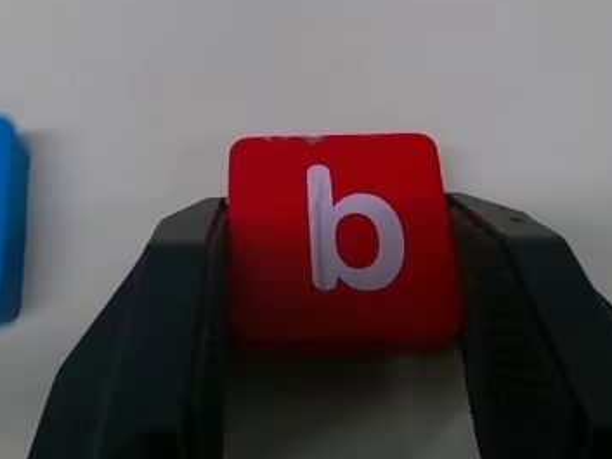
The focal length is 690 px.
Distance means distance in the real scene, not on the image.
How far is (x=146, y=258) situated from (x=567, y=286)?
4.5 centimetres

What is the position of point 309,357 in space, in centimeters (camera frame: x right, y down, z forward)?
(0.0, 1.9, 10.5)

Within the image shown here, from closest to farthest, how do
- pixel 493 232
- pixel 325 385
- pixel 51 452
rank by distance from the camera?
pixel 51 452 → pixel 493 232 → pixel 325 385

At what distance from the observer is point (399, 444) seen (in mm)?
104

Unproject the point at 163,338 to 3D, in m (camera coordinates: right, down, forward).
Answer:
(-0.014, 0.010, 0.067)

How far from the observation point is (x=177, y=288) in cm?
7.2

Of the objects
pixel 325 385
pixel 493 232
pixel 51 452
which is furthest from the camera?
pixel 325 385

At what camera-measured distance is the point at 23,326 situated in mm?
106

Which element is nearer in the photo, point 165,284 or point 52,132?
point 165,284

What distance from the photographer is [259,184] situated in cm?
9.6

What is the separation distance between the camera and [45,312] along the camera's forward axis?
10.8 cm

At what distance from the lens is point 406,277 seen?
0.09 metres

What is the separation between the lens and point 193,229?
0.09 meters

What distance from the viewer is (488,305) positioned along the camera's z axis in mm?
83

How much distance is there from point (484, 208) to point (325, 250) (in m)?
0.02

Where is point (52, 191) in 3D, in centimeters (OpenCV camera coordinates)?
(-4.3, -0.6, 11.5)

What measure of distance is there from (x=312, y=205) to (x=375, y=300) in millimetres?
15

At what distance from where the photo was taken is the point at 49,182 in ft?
0.38

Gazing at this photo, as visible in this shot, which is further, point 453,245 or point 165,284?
point 453,245

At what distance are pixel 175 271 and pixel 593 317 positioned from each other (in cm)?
4.3

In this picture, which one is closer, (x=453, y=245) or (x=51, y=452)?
(x=51, y=452)
